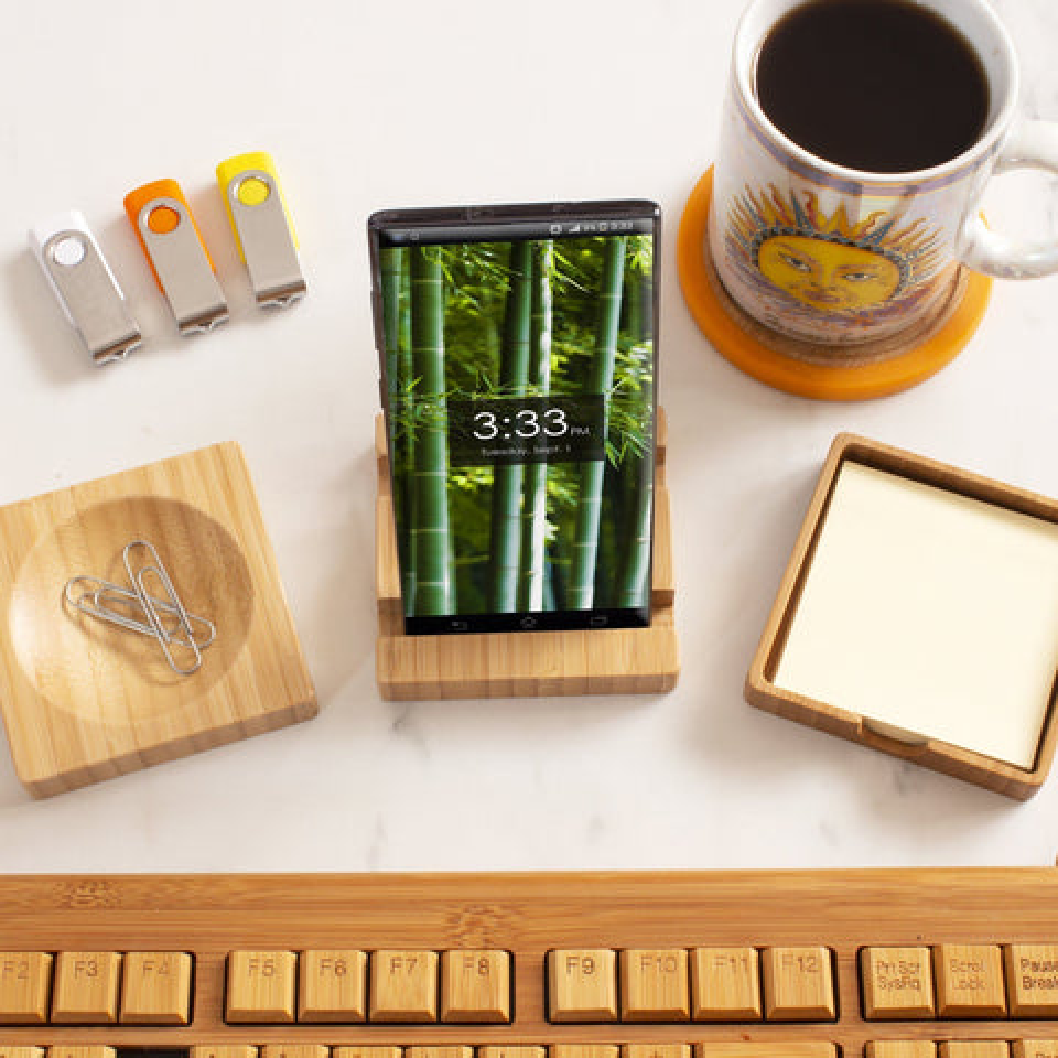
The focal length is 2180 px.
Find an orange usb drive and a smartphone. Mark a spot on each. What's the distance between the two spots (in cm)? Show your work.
Orange usb drive: at (177, 254), depth: about 67.2 cm
Smartphone: at (519, 408), depth: about 62.1 cm
Gap across the image: about 11.7 cm
Depth gap = 67.2 - 62.1 = 5.1 cm
Distance = sqrt(gap across the image^2 + depth gap^2) = sqrt(11.7^2 + 5.1^2) = 12.8 cm
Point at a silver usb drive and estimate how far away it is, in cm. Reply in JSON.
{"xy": [84, 287], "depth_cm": 67.2}
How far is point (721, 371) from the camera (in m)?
0.680
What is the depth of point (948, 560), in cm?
64.9
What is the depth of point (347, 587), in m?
0.665
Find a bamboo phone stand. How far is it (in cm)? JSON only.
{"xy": [523, 649], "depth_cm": 64.4}
